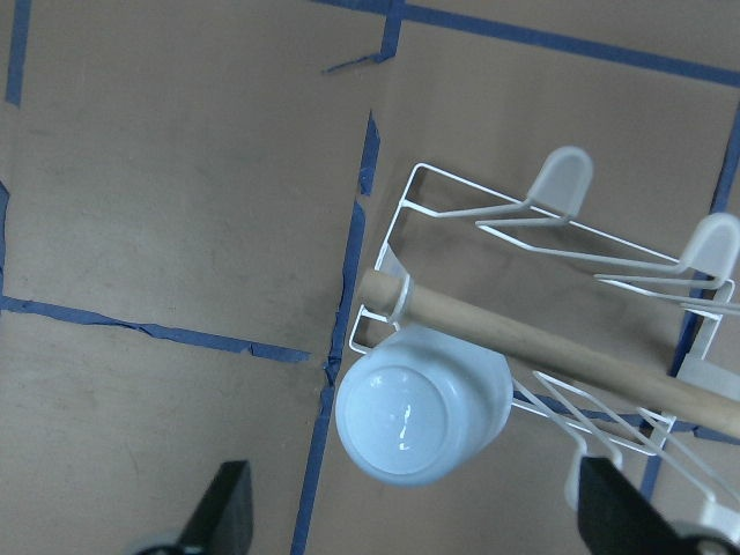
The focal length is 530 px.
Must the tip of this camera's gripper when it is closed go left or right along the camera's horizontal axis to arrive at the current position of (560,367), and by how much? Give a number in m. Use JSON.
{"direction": "right", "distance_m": 0.056}

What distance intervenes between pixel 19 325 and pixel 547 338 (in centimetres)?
35.6

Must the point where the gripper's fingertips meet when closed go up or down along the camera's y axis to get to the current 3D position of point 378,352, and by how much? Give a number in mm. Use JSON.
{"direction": "up", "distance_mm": 28}

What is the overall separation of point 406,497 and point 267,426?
0.112m

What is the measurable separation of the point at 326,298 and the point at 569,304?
0.165 metres

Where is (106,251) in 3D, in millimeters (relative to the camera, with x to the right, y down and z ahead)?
(-183, -15, 361)

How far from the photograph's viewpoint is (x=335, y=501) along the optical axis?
0.384 metres

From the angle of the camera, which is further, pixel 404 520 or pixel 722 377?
pixel 404 520

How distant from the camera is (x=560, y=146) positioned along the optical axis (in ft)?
1.149

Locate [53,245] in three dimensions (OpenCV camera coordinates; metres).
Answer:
(-0.219, -0.019, 0.361)

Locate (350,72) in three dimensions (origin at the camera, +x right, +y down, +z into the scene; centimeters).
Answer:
(-1.7, -13.0, 34.5)

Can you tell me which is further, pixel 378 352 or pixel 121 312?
pixel 121 312

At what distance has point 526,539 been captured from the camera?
1.268 ft

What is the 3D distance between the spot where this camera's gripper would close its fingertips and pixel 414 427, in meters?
0.051

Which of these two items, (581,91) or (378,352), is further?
(581,91)

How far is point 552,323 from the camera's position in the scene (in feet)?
1.196

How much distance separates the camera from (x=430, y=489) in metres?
0.383

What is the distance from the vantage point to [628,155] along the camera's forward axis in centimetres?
35.1

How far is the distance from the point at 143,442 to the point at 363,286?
0.273 metres

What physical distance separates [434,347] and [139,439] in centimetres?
26.2

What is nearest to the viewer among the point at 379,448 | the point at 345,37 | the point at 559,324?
the point at 379,448

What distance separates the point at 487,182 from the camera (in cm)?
35.3

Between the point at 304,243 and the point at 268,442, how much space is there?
14.4 cm

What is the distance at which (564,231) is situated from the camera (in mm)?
356

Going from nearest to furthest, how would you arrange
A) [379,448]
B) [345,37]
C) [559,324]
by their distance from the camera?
[379,448] → [345,37] → [559,324]

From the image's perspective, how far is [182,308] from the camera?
36.6 cm

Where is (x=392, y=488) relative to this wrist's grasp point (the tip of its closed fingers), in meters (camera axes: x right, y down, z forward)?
(0.000, 0.094, 0.223)
